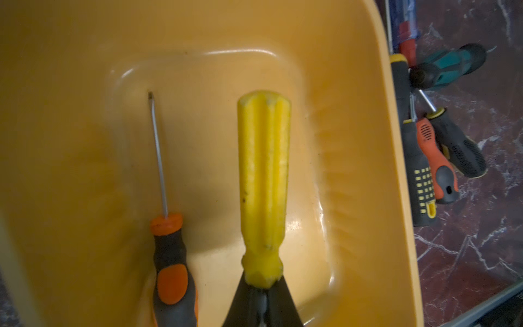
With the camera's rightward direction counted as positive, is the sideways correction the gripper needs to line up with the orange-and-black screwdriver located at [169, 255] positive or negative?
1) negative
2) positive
1) negative
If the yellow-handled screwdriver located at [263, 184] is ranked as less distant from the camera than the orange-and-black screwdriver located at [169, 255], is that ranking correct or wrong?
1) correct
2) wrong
1) correct
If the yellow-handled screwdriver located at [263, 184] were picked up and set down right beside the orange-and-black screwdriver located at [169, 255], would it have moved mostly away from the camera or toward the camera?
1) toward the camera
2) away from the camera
2) away from the camera
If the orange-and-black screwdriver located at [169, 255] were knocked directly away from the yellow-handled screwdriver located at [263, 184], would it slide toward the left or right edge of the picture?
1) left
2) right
1) left
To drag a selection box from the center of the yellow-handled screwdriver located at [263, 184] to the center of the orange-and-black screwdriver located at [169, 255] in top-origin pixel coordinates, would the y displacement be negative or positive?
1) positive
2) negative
1) positive
